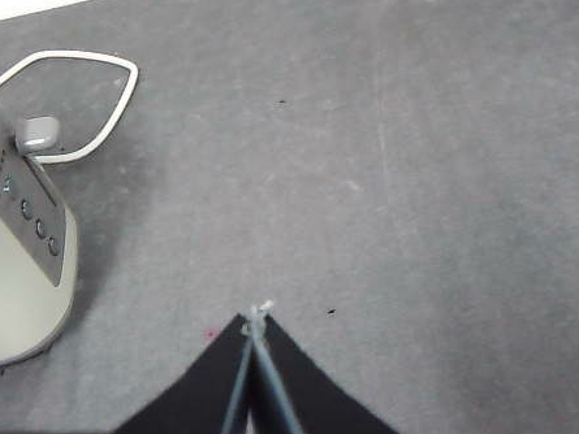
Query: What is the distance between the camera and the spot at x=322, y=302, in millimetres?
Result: 432
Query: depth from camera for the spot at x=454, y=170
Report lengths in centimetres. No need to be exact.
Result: 49
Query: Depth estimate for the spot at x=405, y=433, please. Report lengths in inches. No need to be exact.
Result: 15
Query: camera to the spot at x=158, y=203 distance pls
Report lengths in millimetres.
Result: 513
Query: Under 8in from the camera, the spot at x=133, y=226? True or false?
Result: false
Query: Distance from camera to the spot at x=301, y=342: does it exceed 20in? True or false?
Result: false
